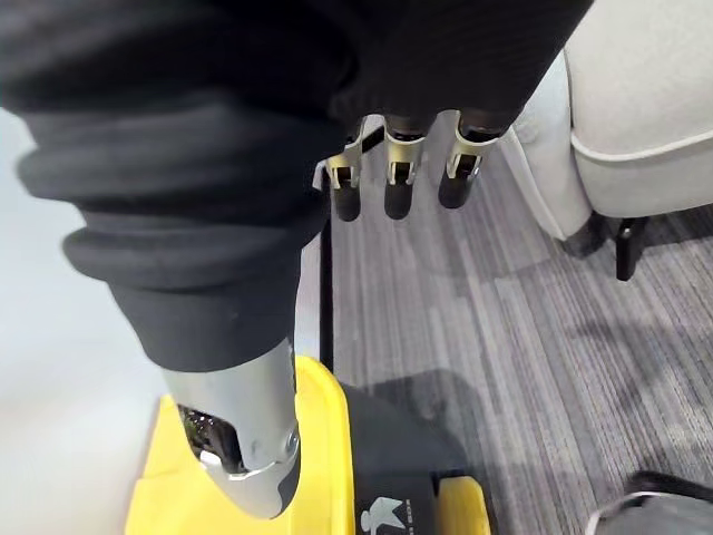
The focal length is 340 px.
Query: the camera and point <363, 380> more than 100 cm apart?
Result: no
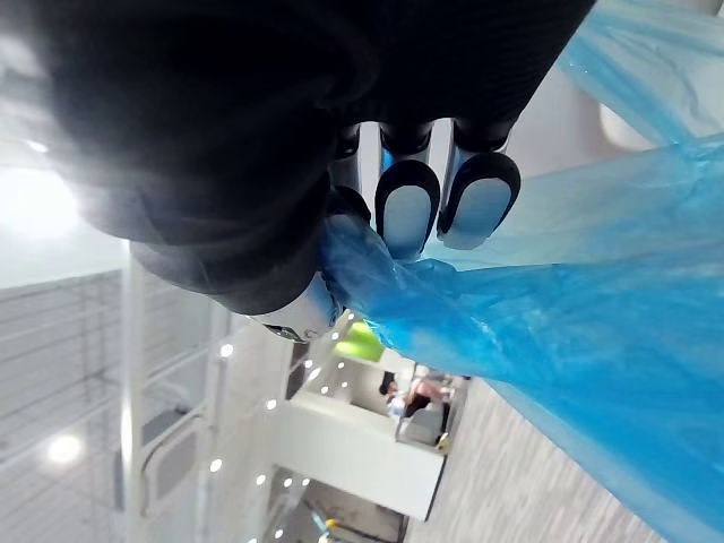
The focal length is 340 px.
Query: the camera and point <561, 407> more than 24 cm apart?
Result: no
